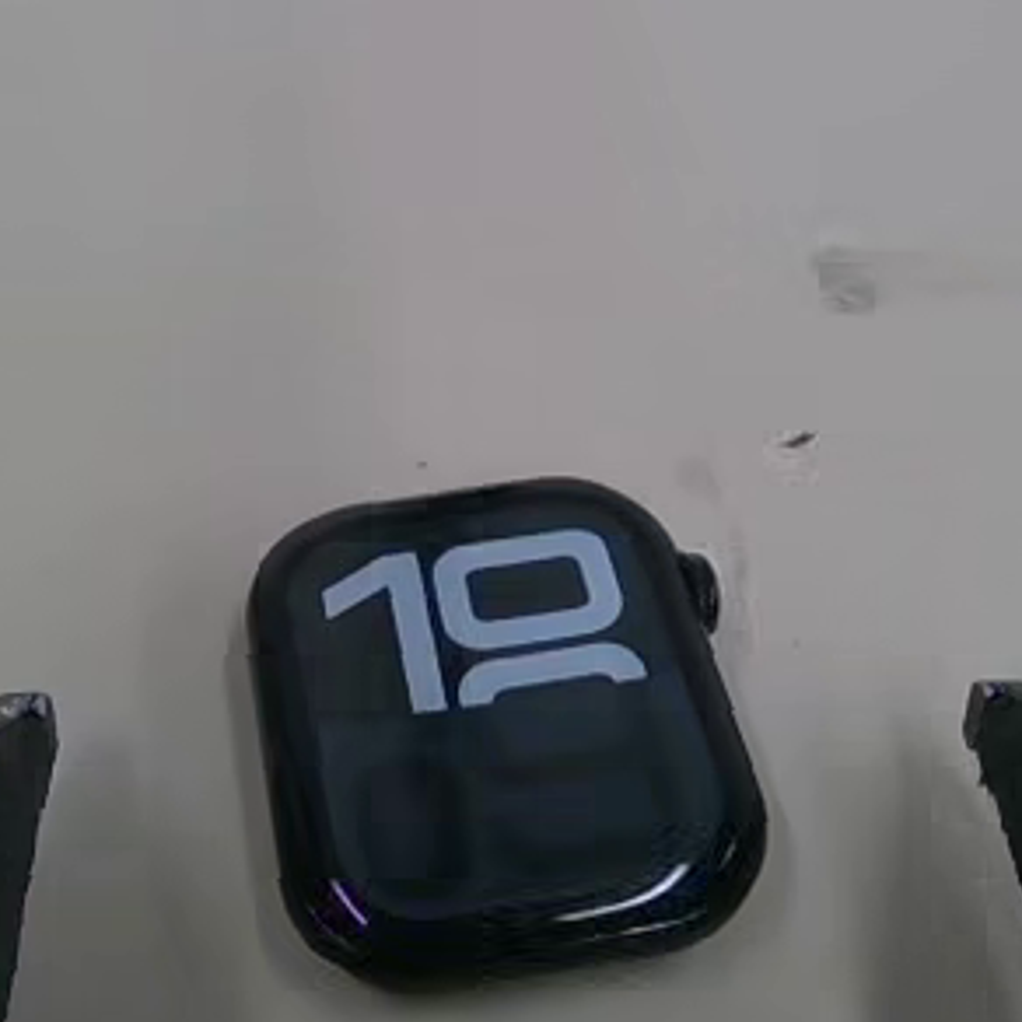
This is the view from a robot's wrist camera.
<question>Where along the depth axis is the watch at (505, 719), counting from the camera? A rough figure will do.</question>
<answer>10 cm</answer>
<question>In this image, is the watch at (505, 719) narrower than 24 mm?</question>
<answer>no</answer>
